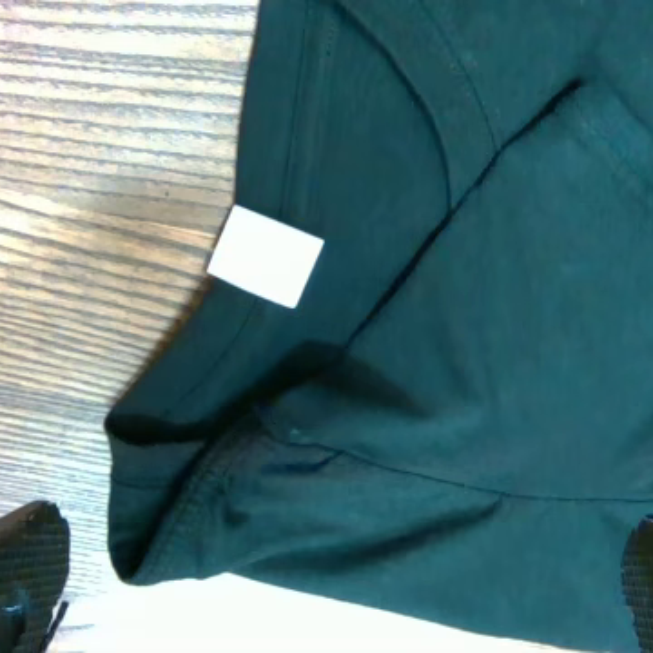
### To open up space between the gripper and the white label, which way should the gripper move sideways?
right

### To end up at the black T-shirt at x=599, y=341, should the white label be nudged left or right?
right

